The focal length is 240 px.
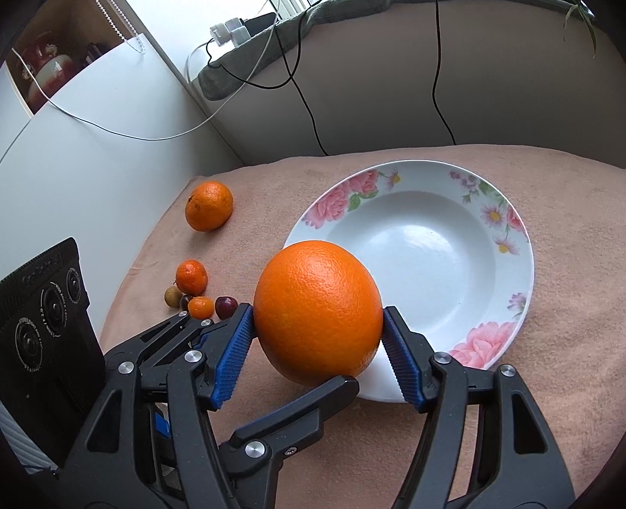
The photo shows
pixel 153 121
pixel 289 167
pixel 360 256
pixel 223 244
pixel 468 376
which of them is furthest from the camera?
pixel 153 121

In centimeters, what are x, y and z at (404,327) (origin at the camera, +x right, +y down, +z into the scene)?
(3.9, 3.2, 9.6)

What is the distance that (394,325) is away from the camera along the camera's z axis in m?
0.10

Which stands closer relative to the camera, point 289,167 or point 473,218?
point 473,218

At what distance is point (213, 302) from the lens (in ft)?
0.79

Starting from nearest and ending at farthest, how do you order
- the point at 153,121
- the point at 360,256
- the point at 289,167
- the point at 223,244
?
1. the point at 360,256
2. the point at 223,244
3. the point at 289,167
4. the point at 153,121

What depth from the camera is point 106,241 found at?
0.33 m

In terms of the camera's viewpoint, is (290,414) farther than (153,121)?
No

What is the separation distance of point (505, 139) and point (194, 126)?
2.070 feet

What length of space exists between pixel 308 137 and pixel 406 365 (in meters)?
0.45

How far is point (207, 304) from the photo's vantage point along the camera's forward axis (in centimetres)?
22.7

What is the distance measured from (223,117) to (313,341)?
553mm

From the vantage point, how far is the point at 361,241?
7.61 inches

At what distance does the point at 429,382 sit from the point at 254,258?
0.687ft

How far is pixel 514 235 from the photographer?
0.374 feet

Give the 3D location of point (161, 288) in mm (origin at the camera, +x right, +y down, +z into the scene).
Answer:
(-220, 51, 301)

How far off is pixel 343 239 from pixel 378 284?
0.05m

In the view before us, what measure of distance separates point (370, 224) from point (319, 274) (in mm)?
111

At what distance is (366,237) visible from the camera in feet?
0.63

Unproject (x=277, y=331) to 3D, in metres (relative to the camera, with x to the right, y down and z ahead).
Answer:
(-0.014, 0.031, 0.094)

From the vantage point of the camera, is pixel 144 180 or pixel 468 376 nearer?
pixel 468 376

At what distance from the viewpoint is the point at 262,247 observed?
0.25m

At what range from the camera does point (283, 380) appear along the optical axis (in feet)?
0.53
